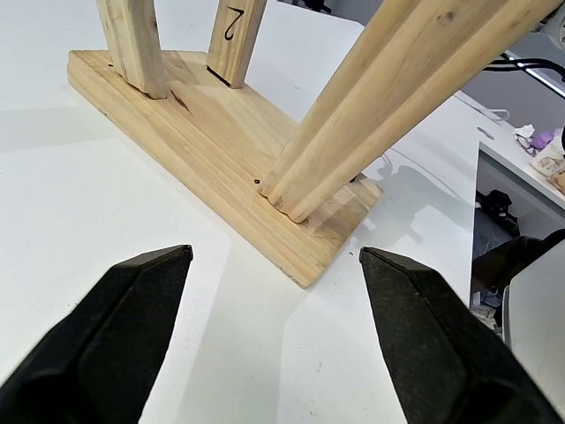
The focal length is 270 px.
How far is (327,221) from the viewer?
0.195m

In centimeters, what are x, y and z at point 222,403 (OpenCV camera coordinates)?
(-2.6, 7.5, 11.8)

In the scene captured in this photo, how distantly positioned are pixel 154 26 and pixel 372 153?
0.162 m

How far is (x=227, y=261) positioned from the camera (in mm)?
163

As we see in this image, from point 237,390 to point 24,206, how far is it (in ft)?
0.459

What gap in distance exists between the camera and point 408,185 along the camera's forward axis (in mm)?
344

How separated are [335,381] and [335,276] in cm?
6.9

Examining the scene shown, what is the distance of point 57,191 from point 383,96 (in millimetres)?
173

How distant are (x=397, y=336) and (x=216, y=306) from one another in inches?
3.83

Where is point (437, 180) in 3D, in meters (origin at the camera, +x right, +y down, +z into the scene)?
(0.229, -0.076, 0.396)

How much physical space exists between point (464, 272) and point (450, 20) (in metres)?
0.246

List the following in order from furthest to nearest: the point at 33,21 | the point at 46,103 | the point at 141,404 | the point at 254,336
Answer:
the point at 33,21, the point at 46,103, the point at 254,336, the point at 141,404

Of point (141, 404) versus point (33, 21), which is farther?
point (33, 21)

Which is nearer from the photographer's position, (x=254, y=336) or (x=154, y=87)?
(x=254, y=336)

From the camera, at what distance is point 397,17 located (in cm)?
9.4

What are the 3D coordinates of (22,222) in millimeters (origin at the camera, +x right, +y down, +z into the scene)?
(-127, -5, 130)

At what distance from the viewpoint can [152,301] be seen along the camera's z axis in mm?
73

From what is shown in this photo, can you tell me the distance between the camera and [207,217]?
0.178m

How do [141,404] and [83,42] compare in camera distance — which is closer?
[141,404]

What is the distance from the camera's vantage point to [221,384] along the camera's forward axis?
0.400 feet

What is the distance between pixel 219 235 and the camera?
17.3cm

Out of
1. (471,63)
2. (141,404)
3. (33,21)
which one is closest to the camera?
(141,404)

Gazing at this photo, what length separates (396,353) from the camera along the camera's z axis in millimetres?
73
